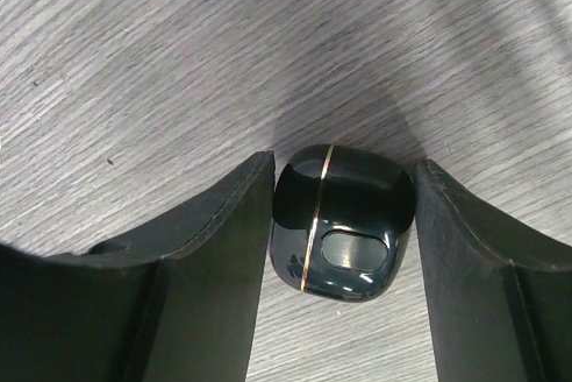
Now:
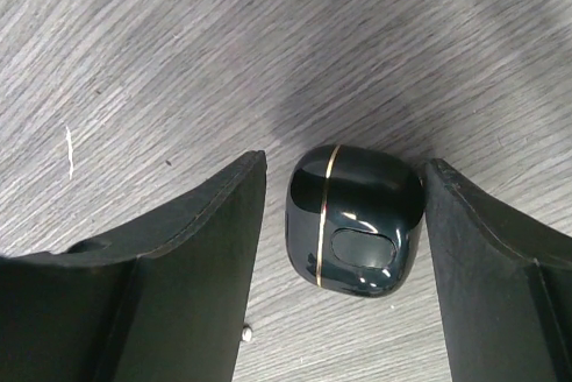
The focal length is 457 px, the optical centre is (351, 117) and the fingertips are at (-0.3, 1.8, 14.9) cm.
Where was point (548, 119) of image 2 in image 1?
[494, 127]
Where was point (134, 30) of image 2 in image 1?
[80, 20]
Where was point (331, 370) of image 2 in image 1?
[274, 380]
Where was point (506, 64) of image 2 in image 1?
[457, 73]
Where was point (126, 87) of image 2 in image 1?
[67, 80]
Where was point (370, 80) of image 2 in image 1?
[325, 83]
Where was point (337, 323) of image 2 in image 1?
[281, 331]
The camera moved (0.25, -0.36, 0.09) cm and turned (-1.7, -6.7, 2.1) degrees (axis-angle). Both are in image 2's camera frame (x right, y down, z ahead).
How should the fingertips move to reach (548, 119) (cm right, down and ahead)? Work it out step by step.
In image 1: (494, 127)
Lens distortion: small
Corrected for the turn = (494, 127) rotated by (1.7, 6.7, -2.1) degrees = (555, 107)
Disparity in y = 107 - 119 = -12 px
Pixels from centre = 107 - 117 = -10 px
Depth = (focal length * move down - pixels from centre * move ahead) / disparity = (457 * (-0.36) - (-10) * 0.09) / (-12) = (-164.52 - (-0.9)) / (-12) = -163.62 / (-12) = 13.6 cm
Right of the camera = (x - centre x) * depth / focal length = (548 - 351) * 13.6 / 457 = 5.9 cm
Down from the camera = (y - centre y) * depth / focal length = (119 - 117) * 13.6 / 457 = 0.1 cm
Offset = (right, down, depth) - fingertips = (5.9, 0.1, 13.6) - (-0.3, 1.8, 14.9) = (6.2, -1.7, -1.3) cm
Would closing now pinch that exact spot? no
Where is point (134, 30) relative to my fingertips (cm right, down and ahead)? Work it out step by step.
In image 1: (80, 20)
Lens distortion: small
Corrected for the turn = (80, 20) rotated by (1.7, 6.7, -2.1) degrees = (143, 20)
Disparity in y = 20 - 30 = -10 px
Pixels from centre = 20 - 117 = -97 px
Depth = (focal length * move down - pixels from centre * move ahead) / disparity = (457 * (-0.36) - (-97) * 0.09) / (-10) = (-164.52 - (-8.73)) / (-10) = -155.79 / (-10) = 15.6 cm
Right of the camera = (x - centre x) * depth / focal length = (134 - 351) * 15.6 / 457 = -7.4 cm
Down from the camera = (y - centre y) * depth / focal length = (30 - 117) * 15.6 / 457 = -3.0 cm
Offset = (right, down, depth) - fingertips = (-7.4, -3.0, 15.6) - (-0.3, 1.8, 14.9) = (-7.1, -4.8, 0.7) cm
Would closing now pinch that exact spot? no
